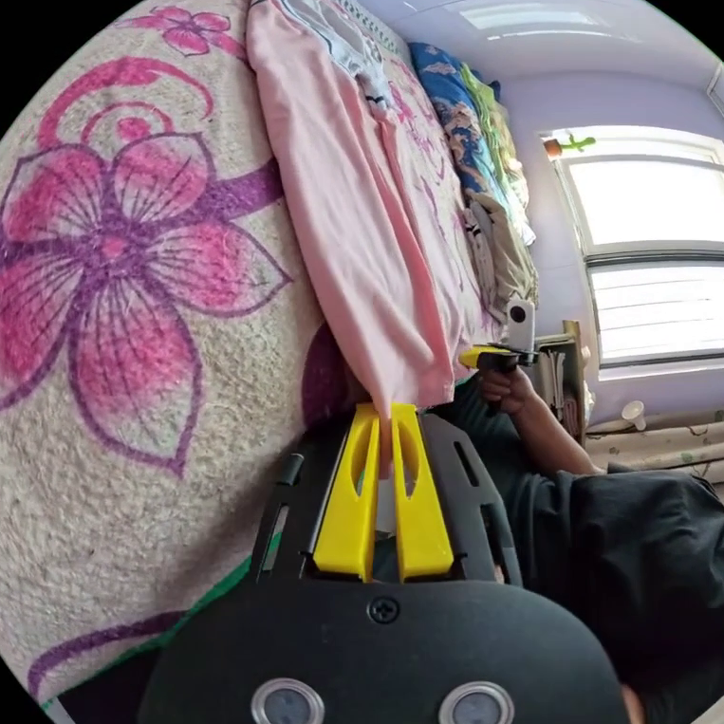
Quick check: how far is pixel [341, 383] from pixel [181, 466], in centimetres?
About 9.6cm.
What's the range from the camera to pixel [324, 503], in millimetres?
About 73mm.
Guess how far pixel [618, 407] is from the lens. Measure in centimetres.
About 108.4cm.
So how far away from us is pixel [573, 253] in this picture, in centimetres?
About 112.8cm.
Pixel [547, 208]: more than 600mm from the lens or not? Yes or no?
Yes.
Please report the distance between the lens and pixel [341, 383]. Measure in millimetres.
About 155mm.
